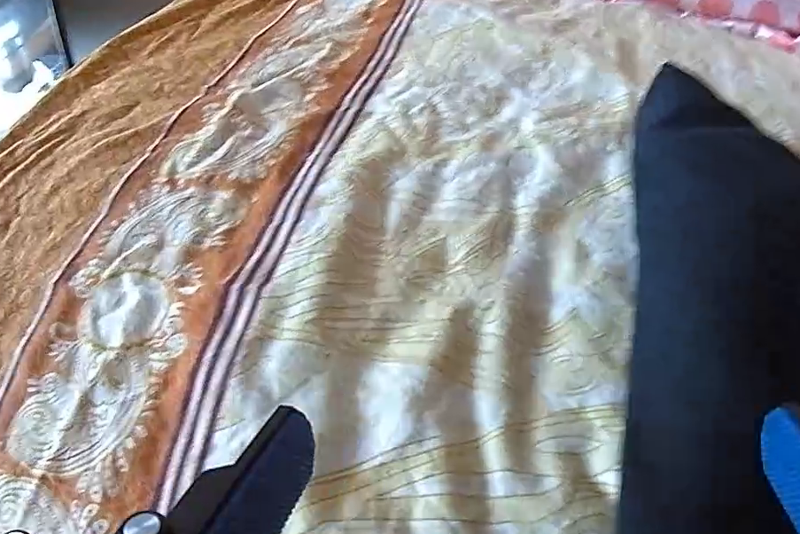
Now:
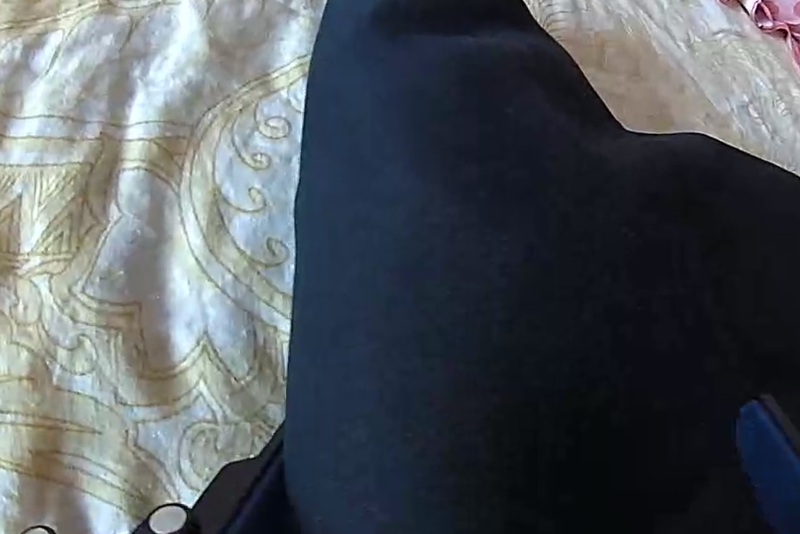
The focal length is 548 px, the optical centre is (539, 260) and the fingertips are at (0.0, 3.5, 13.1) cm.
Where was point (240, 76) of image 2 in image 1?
[585, 185]
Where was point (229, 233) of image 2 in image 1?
[590, 260]
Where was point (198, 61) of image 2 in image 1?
[556, 176]
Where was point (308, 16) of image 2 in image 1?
[621, 153]
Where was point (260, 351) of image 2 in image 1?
[609, 321]
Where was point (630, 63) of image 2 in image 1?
out of view
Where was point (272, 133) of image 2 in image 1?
[612, 213]
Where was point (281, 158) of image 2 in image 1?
[619, 225]
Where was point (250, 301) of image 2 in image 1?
[603, 295]
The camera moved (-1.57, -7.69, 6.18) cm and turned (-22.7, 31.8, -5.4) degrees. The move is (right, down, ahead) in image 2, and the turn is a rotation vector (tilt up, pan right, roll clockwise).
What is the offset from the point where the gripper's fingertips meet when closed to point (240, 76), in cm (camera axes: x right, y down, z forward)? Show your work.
Same point in image 1: (585, 185)
Lens distortion: too large to triangulate
Estimated depth ≈ 12.7 cm
Right of the camera ≈ -8.2 cm
Down from the camera ≈ -5.0 cm
From the fingertips = (right, down, depth) - fingertips = (-8.2, -5.0, 12.7) - (0.0, 3.5, 13.1) = (-8.2, -8.5, -0.4) cm
If I closed now, would that point be between the fingertips? no
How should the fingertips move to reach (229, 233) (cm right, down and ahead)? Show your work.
Same point in image 1: (590, 260)
Lens distortion: significant, but it mostly cancels in the depth
Corrected for the turn = (590, 260) rotated by (22.7, -31.8, 5.4) degrees = (263, 0)
Shift in y = 0 - 233 = -233 px
Pixels from centre = 0 - 260 = -260 px
Depth = (focal length × move down - pixels from centre × move ahead) / shift = (548 × (-7.69) - (-260) × 6.18) / (-233) = (-4214.12 - (-1606.8)) / (-233) = -2607.32 / (-233) = 11.2 cm
Right of the camera ≈ -7.2 cm
Down from the camera ≈ -0.6 cm
From the fingertips = (right, down, depth) - fingertips = (-7.2, -0.6, 11.2) - (0.0, 3.5, 13.1) = (-7.2, -4.1, -1.9) cm
If I closed now, would that point be between the fingertips? no
